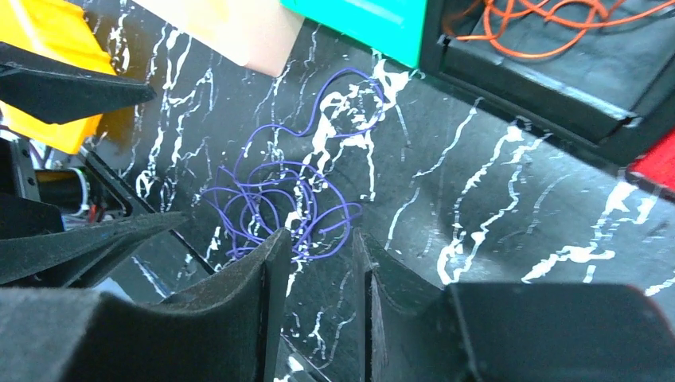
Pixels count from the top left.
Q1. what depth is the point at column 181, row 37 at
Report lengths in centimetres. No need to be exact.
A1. 36 centimetres

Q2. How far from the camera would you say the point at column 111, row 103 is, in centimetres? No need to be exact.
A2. 23 centimetres

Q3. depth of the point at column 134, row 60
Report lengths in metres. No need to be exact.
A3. 0.40 metres

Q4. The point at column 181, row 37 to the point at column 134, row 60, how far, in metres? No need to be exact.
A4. 0.09 metres

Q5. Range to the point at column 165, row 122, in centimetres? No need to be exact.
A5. 38 centimetres

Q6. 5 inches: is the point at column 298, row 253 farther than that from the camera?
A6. yes

